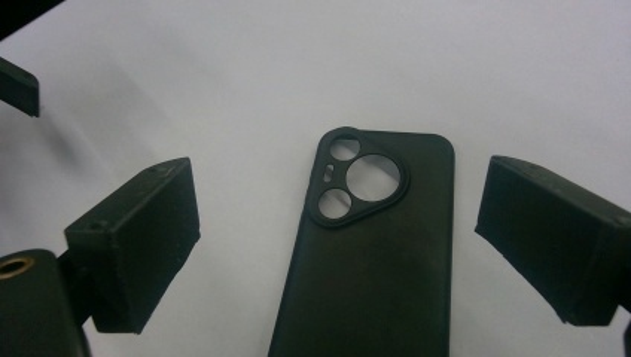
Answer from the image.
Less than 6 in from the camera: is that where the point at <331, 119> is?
no
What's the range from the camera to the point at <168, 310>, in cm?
17.4 cm
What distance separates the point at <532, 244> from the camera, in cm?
8.1 cm
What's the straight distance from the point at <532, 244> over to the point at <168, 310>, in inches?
6.8 in
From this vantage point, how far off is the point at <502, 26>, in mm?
225 mm
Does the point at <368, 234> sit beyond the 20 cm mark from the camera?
no
